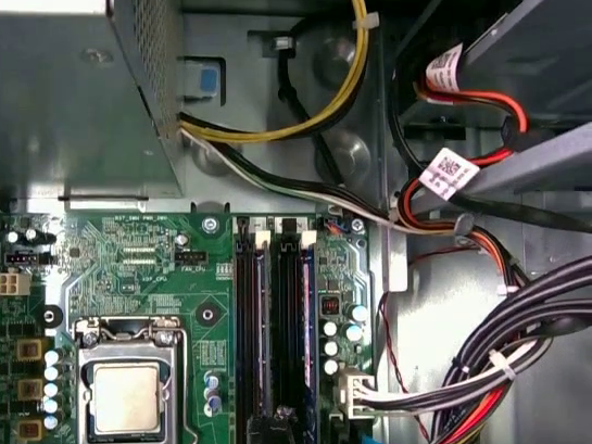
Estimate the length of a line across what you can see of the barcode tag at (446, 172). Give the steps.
True span ≈ 1.4 cm
Edge pixels: (431, 160), (464, 186)
Span in the image = sqrt((464 - 431)^2 + (186 - 160)^2) = 42 px
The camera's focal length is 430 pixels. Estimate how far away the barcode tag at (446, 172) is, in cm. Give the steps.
Distance = focal length * true span / span in the image = 430 * 1.4 / 42 = 14.3 cm
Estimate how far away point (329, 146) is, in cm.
22.7
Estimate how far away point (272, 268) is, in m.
0.203
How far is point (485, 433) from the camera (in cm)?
23.3
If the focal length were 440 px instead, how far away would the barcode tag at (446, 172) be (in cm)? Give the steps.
Distance = focal length * true span / span in the image = 440 * 1.4 / 42 = 14.7 cm
